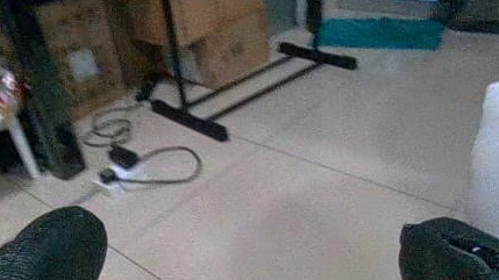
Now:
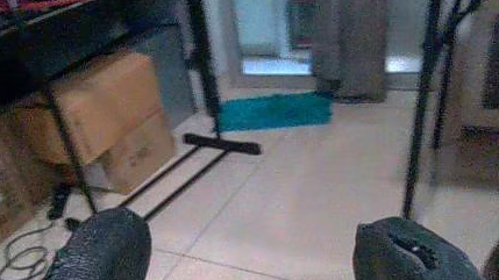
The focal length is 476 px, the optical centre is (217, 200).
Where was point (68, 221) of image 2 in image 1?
[155, 103]
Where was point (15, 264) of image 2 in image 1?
[100, 131]
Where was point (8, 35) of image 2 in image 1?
out of view
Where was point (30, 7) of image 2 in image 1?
out of view
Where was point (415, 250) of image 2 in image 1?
on the gripper
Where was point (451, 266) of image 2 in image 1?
on the gripper
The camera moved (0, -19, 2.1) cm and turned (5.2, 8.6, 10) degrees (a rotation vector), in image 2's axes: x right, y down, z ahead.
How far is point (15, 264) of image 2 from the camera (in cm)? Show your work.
In image 1: (100, 131)
Lens distortion: small
Without the rotation = (100, 131) rotated by (-5.2, -8.6, -10) degrees = (15, 201)
Shift in y = 201 - 264 = -63 px
Pixels from centre = 201 - 200 = 1 px
Depth = (focal length · move down - pixels from centre · move ahead) / shift = (476 · (-19) - 1 · 2.1) / (-63) = (-9044 - 2.1) / (-63) = -9046.1 / (-63) = 143.6 cm
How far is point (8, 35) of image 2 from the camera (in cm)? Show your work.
In image 1: out of view, so can't triangulate
Depth by eye ≈ 115.1 cm
